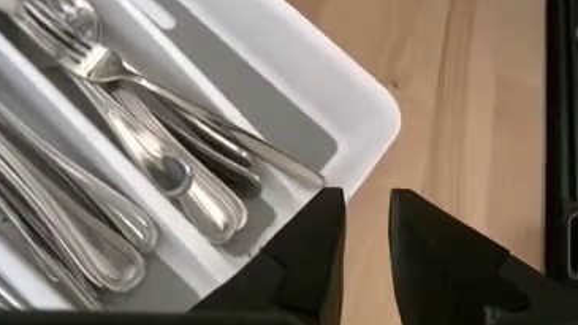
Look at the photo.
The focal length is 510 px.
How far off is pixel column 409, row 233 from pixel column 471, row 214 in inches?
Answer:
10.4 inches.
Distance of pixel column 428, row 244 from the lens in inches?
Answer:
3.0 inches.
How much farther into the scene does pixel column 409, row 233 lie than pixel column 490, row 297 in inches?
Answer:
0.9 inches.
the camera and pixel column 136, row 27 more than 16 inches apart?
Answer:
No.
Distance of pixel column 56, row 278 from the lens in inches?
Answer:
9.1 inches.
